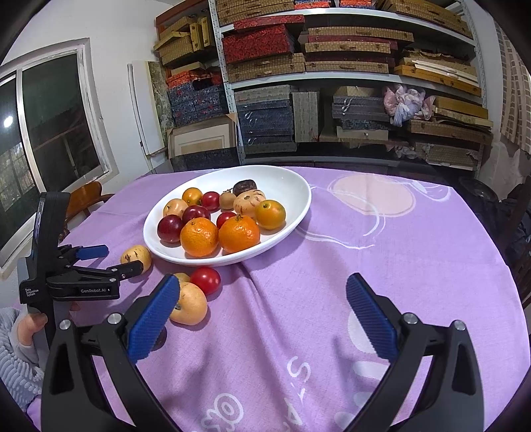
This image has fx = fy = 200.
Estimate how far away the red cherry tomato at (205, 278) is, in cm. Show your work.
Real span ≈ 3.0 cm
Edges: (195, 269), (217, 289)
Span in pixels = √((217 - 195)² + (289 - 269)²) = 30 px
Depth = focal length × real span / span in pixels = 200 × 3.0 / 30 = 20.0 cm
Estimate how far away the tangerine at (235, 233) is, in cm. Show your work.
Real span ≈ 4.6 cm
Edges: (219, 239), (258, 226)
Span in pixels = √((258 - 219)² + (239 - 226)²) = 41 px
Depth = focal length × real span / span in pixels = 200 × 4.6 / 41 = 22.4 cm
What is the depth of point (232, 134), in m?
1.334
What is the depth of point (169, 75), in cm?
135.1
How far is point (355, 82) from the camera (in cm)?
101.9
